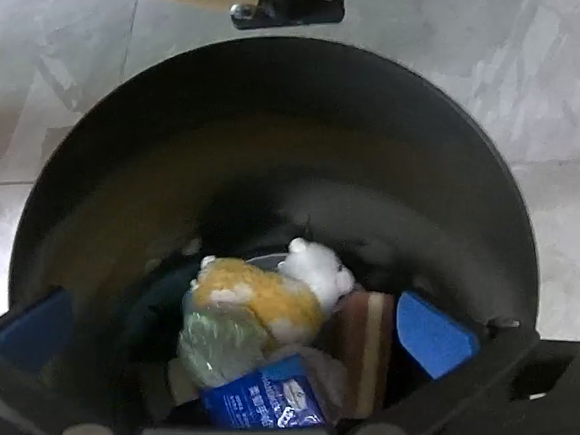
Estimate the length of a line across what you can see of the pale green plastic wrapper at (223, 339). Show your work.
Real size ~ 6.5 cm
Edge pixels: (181, 361), (258, 322)
Size in the image = sqrt((258 - 181)**2 + (361 - 322)**2) = 86 px
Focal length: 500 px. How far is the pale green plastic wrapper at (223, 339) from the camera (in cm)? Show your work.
Depth = focal length * real size / size in the image = 500 * 6.5 / 86 = 37.8 cm
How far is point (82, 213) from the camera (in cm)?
24.7
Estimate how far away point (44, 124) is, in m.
0.585
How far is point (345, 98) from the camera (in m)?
0.258
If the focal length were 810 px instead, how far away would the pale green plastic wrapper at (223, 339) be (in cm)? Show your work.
Depth = focal length * real size / size in the image = 810 * 6.5 / 86 = 61.2 cm
